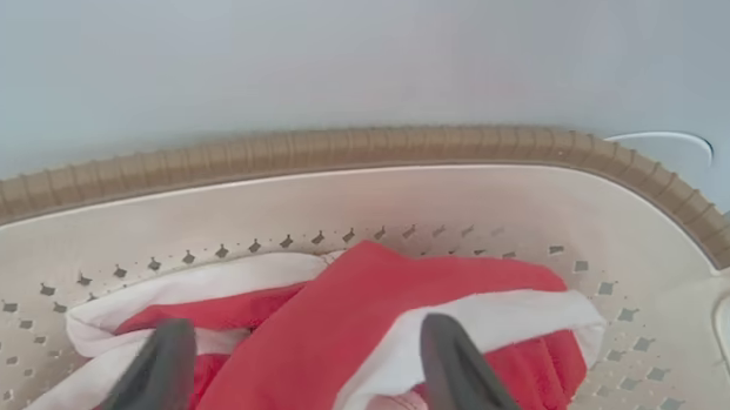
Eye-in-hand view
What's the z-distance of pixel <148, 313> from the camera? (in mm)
198 mm

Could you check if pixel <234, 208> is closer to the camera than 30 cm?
yep

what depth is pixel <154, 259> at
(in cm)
19.0 cm

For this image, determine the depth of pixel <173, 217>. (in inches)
7.1 in

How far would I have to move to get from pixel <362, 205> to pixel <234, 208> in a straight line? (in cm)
4.3 cm

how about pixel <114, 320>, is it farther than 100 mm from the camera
yep

